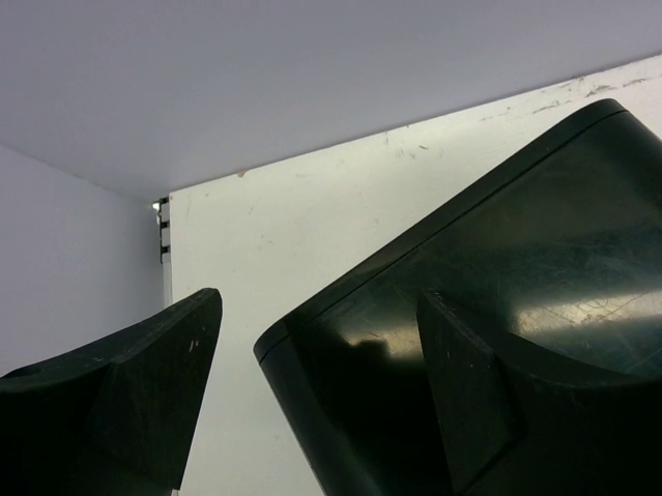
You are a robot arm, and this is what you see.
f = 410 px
For the spot at pixel <492, 99> and the spot at pixel <127, 426>, whose distance to the camera is larger? Format: JSON
=> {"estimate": "spot at pixel <492, 99>"}
I'd like the distance from the camera to the spot at pixel <500, 60>. (Unit: m) Format: JSON
=> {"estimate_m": 0.30}
Tell me how far into the scene the spot at pixel <150, 284> sits, measured from the camera. (Unit: m) Format: JSON
=> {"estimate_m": 0.44}
From the camera's point of view, is the spot at pixel <264, 193> more than 0.25 m away? Format: JSON
=> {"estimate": true}
depth from camera for the spot at pixel <353, 309>
(Unit: m) Format: JSON
=> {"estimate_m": 0.16}
How far is the spot at pixel <322, 268> from where the picture was taken in m? Format: JSON
=> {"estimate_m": 0.36}
